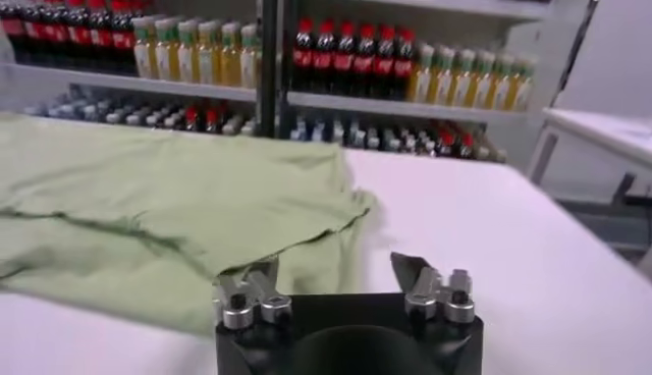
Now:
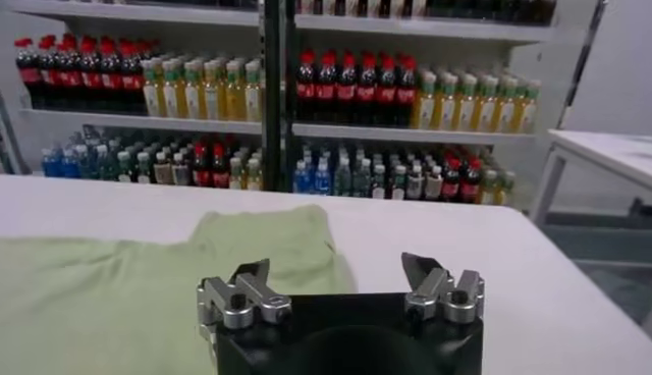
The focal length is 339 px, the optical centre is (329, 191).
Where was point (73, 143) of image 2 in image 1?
[59, 103]
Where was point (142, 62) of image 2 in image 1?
[133, 20]
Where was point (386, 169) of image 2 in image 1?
[380, 143]
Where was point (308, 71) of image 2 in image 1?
[305, 38]
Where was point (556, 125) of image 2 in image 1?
[550, 104]
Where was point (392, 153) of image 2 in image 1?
[387, 127]
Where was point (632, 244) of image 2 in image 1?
[612, 229]
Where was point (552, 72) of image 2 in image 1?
[549, 51]
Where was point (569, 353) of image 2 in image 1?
[558, 284]
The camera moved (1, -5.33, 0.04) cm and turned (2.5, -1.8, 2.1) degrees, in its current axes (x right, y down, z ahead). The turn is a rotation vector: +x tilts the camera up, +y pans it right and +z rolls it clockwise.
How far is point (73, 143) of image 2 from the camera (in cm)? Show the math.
Match in image 1: (59, 103)
Lens distortion: small
Corrected for the turn = (59, 103) rotated by (-2.5, 1.8, -2.1) degrees = (76, 130)
Parallax in y = 130 - 143 = -13 px
Pixels from centre = 130 - 191 = -61 px
Depth = (focal length * move down - pixels from centre * move ahead) / parallax = (339 * (-5.33) - (-61) * 0.04) / (-13) = (-1806.87 - (-2.44)) / (-13) = -1804.43 / (-13) = 138.8 cm
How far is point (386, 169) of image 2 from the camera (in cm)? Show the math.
Match in image 1: (380, 143)
Lens distortion: small
Corrected for the turn = (380, 143) rotated by (-2.5, 1.8, -2.1) degrees = (389, 156)
Parallax in y = 156 - 169 = -13 px
Pixels from centre = 156 - 191 = -35 px
Depth = (focal length * move down - pixels from centre * move ahead) / parallax = (339 * (-5.33) - (-35) * 0.04) / (-13) = (-1806.87 - (-1.4)) / (-13) = -1805.47 / (-13) = 138.9 cm
